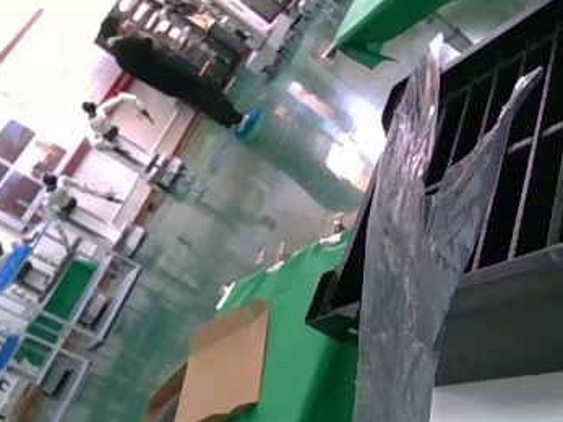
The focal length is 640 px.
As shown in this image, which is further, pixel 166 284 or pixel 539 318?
pixel 166 284

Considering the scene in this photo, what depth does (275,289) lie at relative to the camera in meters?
1.26

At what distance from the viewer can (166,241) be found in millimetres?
6637

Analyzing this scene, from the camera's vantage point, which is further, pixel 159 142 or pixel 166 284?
pixel 159 142

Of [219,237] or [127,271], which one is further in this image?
[127,271]

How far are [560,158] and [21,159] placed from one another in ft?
25.70

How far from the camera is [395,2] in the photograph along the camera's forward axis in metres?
1.78

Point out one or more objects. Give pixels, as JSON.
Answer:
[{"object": "bag", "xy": [411, 312]}]

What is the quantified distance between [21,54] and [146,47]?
299.1 cm

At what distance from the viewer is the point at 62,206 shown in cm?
708.0

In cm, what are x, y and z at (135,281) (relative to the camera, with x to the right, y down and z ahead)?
(-149.3, 73.9, 682.4)

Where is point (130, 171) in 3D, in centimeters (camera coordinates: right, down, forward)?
(-177.0, -46.4, 791.3)

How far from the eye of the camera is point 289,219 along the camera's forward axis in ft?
12.72

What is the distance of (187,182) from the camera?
731.6cm

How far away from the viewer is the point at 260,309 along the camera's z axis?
125.2 cm

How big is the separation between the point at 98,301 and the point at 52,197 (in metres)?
1.22

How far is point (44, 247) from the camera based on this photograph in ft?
22.94

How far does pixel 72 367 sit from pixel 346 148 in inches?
163.17
